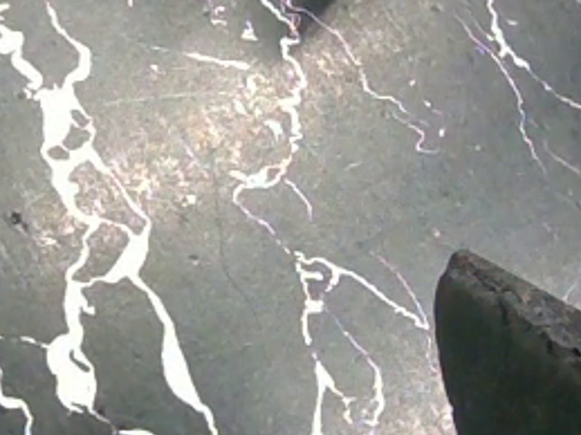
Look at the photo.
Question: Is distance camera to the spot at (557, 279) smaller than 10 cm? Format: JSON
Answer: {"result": false}

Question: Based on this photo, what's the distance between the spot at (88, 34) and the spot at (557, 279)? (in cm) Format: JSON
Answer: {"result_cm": 15}

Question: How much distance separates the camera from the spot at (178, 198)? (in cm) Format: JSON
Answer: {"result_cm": 27}

